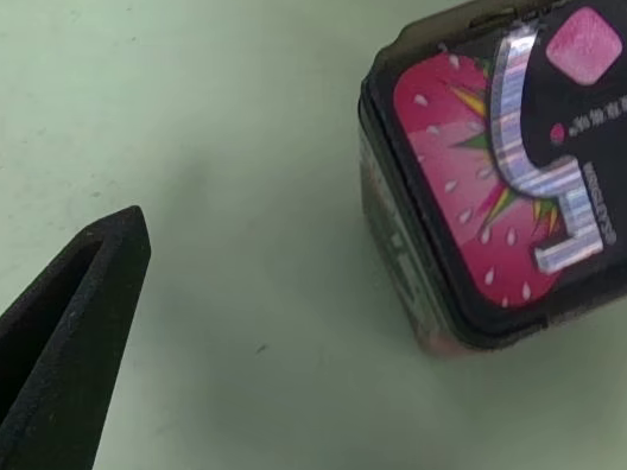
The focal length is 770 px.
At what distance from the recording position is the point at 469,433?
17.0cm

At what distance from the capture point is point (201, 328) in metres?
0.179

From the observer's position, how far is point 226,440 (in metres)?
0.173

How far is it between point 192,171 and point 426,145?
0.314 ft

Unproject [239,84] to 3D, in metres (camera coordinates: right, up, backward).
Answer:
(-0.017, 0.036, -0.189)

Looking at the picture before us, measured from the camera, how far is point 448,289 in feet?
0.320

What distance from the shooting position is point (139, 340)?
0.179 m

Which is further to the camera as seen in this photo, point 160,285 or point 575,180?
point 160,285

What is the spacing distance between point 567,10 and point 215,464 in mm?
122

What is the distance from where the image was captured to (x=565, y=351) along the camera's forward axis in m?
0.172

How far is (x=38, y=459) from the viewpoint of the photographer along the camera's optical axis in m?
0.082

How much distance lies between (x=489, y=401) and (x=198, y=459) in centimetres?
6.7

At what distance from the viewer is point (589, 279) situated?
96 millimetres

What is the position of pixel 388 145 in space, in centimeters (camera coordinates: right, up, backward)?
(1.0, 1.2, -10.1)

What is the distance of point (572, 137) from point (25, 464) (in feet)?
0.246

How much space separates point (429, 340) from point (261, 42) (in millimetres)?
84

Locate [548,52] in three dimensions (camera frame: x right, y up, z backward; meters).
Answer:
(0.031, 0.024, -0.100)

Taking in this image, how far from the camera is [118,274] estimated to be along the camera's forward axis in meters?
0.108

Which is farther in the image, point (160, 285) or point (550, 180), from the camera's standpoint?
point (160, 285)

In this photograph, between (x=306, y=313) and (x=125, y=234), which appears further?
(x=306, y=313)
